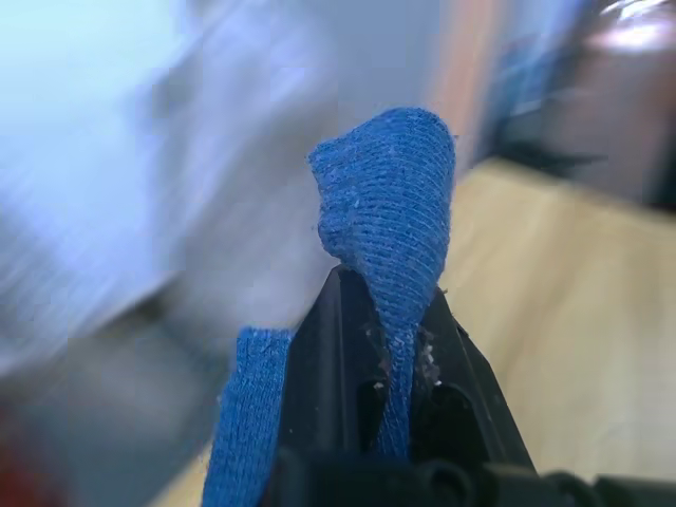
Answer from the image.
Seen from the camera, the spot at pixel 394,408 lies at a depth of 0.066 m.
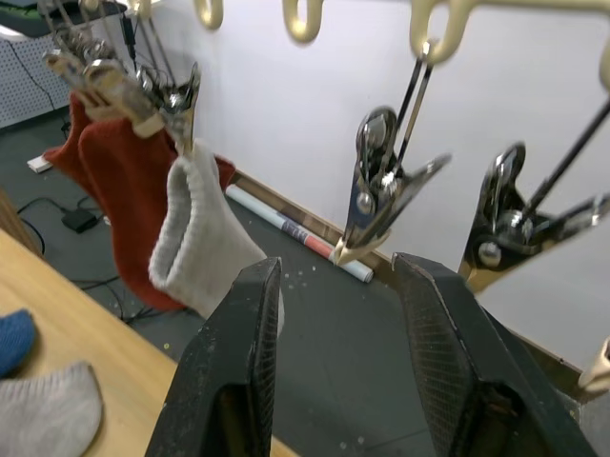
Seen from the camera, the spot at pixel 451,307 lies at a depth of 0.071 m.
